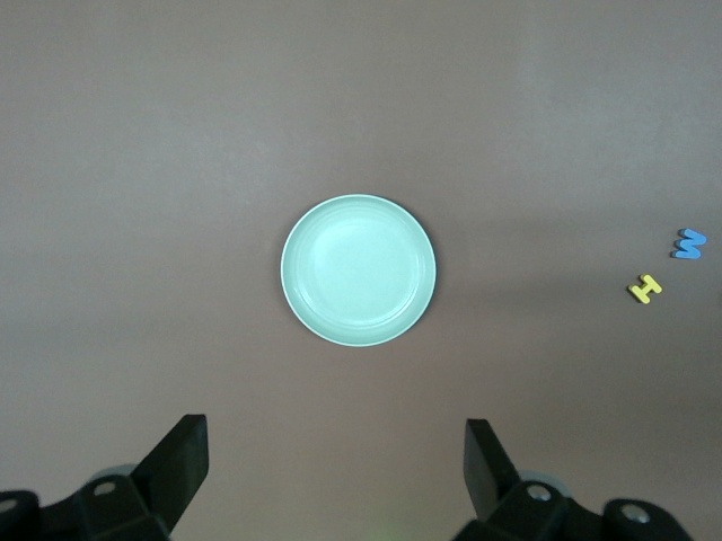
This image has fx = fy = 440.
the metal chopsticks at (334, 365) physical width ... metal chopsticks not visible
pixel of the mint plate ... (358, 272)
